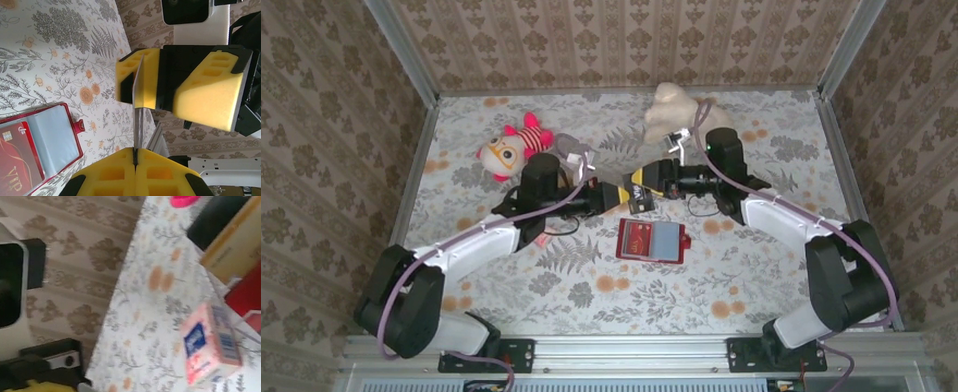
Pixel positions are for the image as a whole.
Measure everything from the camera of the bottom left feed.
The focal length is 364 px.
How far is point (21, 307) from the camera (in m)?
0.168
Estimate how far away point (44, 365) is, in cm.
16.7
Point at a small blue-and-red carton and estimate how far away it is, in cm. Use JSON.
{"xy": [209, 340], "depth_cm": 34.6}
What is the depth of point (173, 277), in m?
0.494
